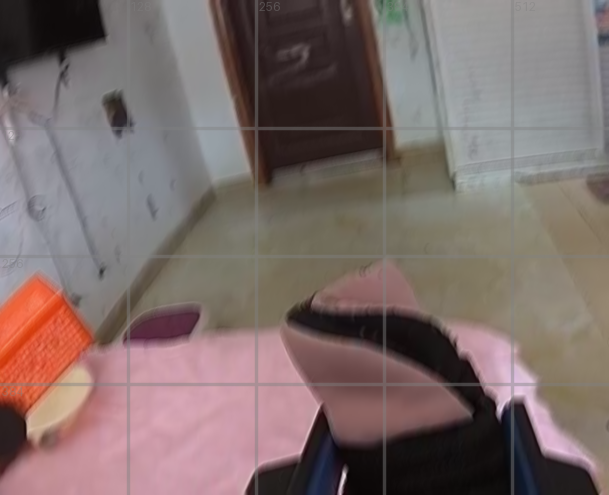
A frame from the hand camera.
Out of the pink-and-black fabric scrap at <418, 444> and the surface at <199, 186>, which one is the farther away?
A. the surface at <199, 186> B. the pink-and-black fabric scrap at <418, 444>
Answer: A
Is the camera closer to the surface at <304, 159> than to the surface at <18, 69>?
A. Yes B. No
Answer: B
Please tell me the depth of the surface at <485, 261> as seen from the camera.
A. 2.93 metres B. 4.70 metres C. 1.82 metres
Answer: C
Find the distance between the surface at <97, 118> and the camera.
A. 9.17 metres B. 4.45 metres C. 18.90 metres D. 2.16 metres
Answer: D
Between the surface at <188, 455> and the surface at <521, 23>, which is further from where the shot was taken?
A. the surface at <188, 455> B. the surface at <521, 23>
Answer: B
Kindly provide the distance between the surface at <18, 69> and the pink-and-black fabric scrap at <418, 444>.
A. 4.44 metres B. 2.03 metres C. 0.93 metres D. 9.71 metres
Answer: B
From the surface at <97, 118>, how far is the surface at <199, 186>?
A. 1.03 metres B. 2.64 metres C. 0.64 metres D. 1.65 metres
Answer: A
